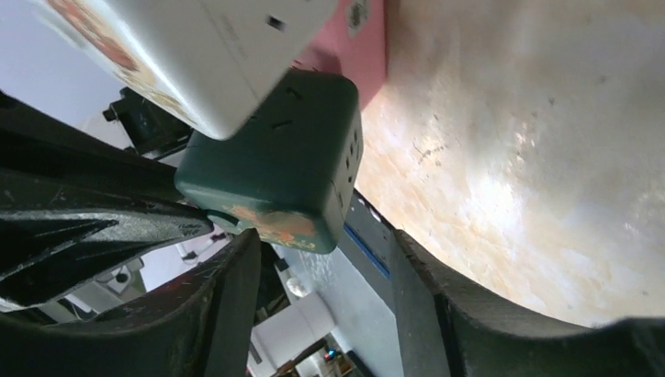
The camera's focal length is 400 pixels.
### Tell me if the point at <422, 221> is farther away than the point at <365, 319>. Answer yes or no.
No

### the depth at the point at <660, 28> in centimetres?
About 9.2cm

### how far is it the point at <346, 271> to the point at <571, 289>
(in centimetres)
About 31.2cm

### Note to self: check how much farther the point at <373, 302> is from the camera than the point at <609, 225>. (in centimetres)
About 29.1cm

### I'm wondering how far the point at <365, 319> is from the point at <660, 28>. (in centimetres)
About 45.4cm

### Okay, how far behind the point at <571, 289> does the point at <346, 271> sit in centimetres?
About 29.6cm

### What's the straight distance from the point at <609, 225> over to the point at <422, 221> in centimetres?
About 12.3cm

